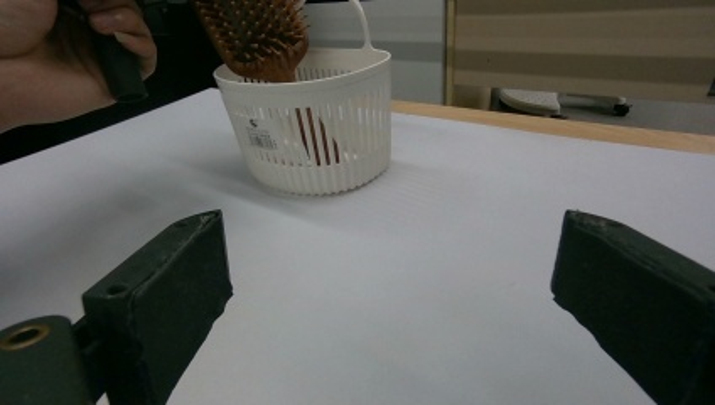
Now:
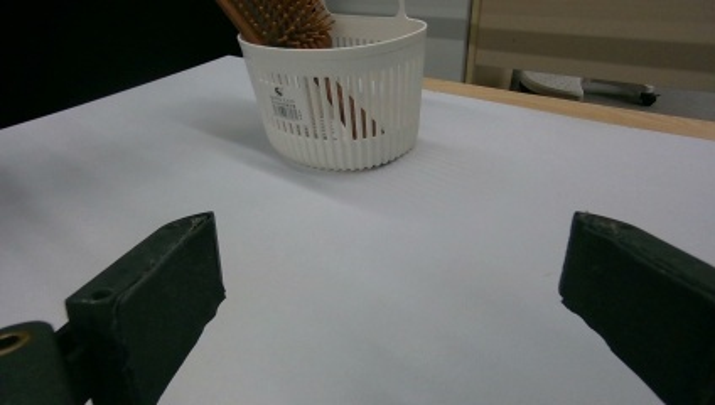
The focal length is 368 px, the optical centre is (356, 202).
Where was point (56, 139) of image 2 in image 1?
[37, 177]
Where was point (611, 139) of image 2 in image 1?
[574, 152]
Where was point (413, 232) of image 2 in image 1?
[387, 251]
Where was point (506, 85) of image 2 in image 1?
[486, 103]
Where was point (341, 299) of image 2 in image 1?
[317, 321]
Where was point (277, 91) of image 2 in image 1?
[252, 123]
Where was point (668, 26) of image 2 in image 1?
[630, 42]
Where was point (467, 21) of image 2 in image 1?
[443, 44]
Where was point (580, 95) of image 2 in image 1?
[557, 109]
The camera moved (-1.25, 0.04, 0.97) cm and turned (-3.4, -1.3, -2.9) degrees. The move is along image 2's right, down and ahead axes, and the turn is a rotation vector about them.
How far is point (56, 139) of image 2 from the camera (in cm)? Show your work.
In image 1: (37, 177)
Lens distortion: small
Corrected for the turn = (37, 177) rotated by (3.4, 1.3, 2.9) degrees = (51, 140)
Disparity in x = 51 - 56 = -5 px, too small to triangulate
Estimated depth ≈ 41.1 cm
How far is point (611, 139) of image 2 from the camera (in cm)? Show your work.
In image 1: (574, 152)
Lens distortion: small
Corrected for the turn = (574, 152) rotated by (3.4, 1.3, 2.9) degrees = (590, 140)
Disparity in x = 590 - 611 = -21 px
Pixels from centre = 590 - 356 = 234 px
Depth = (focal length · move right - pixels from centre · move ahead) / disparity = (368 · (-1.25) - 234 · 0.97) / (-21) = (-460 - 226.98) / (-21) = -686.98 / (-21) = 32.7 cm
